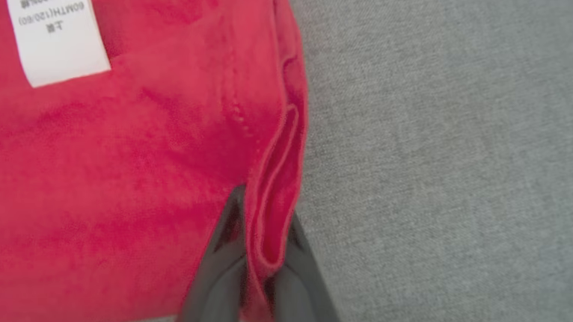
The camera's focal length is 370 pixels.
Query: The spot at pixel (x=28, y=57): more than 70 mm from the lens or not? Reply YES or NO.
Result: YES
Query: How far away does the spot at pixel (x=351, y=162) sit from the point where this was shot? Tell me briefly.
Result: I'd estimate 131 mm.
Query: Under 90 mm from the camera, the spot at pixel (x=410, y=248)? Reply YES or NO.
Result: NO
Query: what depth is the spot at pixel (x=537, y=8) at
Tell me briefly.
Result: That's 141 mm.
